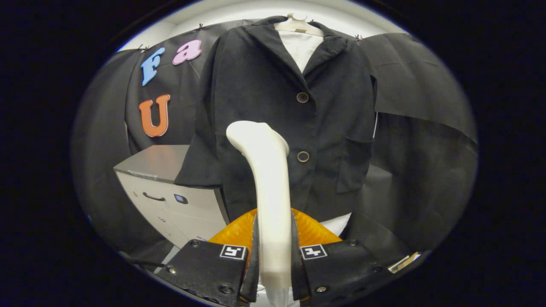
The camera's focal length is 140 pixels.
(1) the point at x=291, y=74 further from lens than the point at x=352, y=232
(yes/no)
Solution: No
(2) For the point at x=318, y=86 and the point at x=246, y=63, how much farther from the camera is the first in cm?
Solution: 3.5 cm
(3) For this image, determine the depth of the point at x=370, y=214. (in cm)
Solution: 72.9 cm
